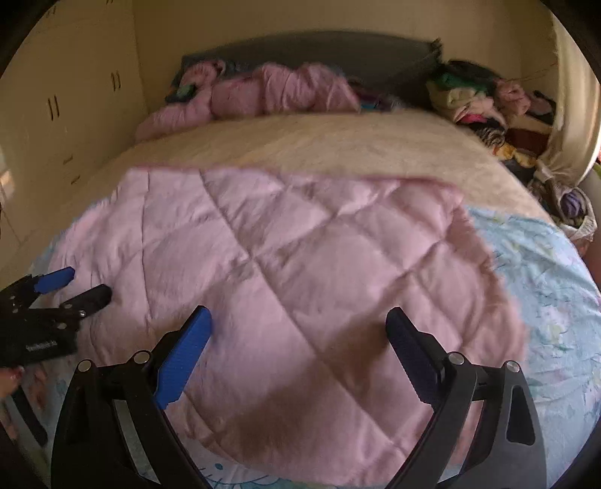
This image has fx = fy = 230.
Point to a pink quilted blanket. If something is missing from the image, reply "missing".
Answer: x=285, y=256
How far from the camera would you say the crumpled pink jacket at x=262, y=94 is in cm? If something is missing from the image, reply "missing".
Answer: 96.0cm
